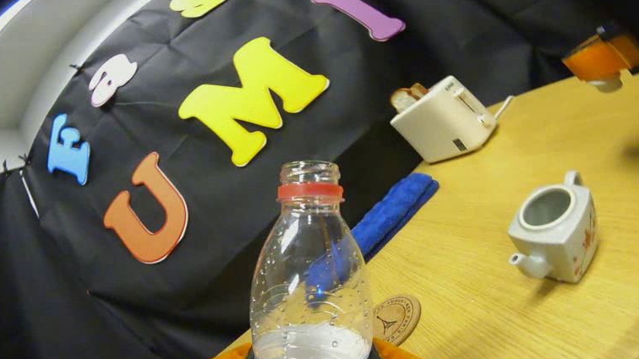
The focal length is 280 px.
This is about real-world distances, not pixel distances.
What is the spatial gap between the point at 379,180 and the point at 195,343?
30.38 inches

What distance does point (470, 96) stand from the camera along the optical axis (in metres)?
0.488

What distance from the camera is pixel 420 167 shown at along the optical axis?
2.236 ft

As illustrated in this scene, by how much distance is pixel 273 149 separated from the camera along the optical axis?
0.674 m

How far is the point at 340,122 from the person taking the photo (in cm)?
67.9

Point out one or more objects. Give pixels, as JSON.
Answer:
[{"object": "teapot", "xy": [554, 232]}, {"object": "water bottle", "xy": [309, 321]}, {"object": "coaster", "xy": [396, 318]}]

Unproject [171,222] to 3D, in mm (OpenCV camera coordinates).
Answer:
(-407, 117, 645)

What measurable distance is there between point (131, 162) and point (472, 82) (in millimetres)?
1013

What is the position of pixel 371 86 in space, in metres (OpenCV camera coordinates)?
(0.137, -0.290, 0.676)

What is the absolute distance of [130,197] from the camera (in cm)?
65.2

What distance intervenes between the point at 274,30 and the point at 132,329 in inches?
43.96

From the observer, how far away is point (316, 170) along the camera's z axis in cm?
10.6

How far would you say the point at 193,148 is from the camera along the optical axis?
2.202 ft

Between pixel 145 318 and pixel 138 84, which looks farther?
pixel 138 84

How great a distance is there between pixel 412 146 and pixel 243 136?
43.5 cm

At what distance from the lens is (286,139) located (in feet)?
2.228

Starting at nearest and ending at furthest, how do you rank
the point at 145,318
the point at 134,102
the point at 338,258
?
the point at 338,258 → the point at 145,318 → the point at 134,102
